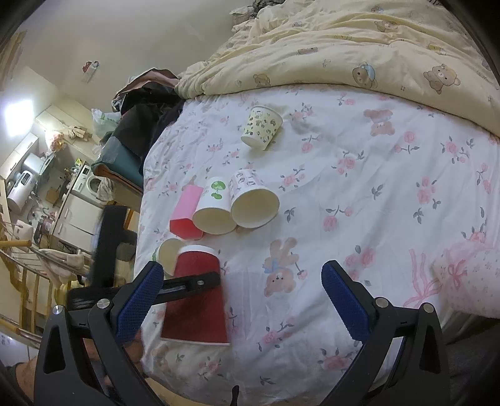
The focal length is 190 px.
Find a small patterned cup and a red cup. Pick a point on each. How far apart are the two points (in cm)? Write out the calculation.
Small patterned cup: at (262, 127), depth ≈ 33.9 cm
Red cup: at (197, 300), depth ≈ 19.5 cm
Offset across the image ≈ 27.0 cm
Depth offset = 33.9 − 19.5 = 14.4 cm
Distance = √(offset across the image² + depth offset²) = √(27.0² + 14.4²) = 30.6 cm
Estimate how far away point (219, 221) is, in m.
0.31
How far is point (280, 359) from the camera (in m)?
0.17
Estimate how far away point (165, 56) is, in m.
1.12
